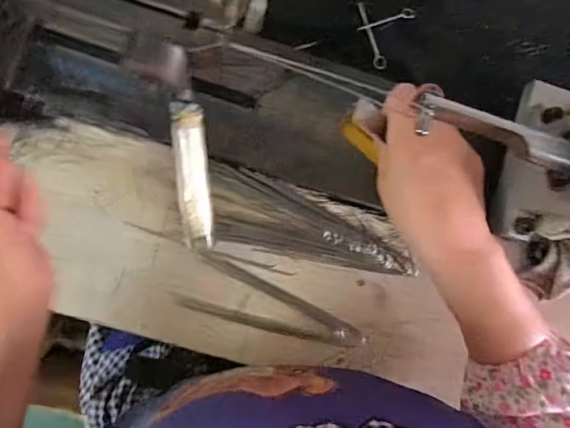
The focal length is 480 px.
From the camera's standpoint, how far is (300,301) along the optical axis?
1.362 ft

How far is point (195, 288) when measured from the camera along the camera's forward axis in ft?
1.376

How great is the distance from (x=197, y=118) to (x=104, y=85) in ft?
0.533

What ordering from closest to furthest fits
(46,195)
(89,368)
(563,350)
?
(563,350), (46,195), (89,368)

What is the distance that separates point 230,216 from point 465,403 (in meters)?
0.234

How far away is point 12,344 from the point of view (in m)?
0.291

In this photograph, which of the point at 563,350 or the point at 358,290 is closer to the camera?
the point at 563,350

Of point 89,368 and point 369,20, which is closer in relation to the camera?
point 369,20

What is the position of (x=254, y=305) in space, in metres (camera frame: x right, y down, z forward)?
(-0.026, 0.079, 0.417)

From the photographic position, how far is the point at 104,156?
412mm

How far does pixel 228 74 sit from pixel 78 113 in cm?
13.6

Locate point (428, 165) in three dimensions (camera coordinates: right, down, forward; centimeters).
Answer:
(9.8, -3.3, 31.9)

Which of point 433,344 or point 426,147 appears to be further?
point 433,344

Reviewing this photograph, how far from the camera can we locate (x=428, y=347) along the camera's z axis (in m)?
0.421

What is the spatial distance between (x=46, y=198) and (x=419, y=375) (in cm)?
34.8

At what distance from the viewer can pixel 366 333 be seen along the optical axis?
417 mm

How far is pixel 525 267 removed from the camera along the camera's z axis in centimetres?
34.2

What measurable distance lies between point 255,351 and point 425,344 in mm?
151

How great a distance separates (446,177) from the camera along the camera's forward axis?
314 millimetres

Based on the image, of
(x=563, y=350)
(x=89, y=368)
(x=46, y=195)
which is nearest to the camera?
(x=563, y=350)

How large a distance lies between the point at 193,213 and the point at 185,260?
0.439 feet

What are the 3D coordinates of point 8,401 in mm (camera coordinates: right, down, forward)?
(-165, 112, 295)

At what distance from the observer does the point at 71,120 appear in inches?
16.11
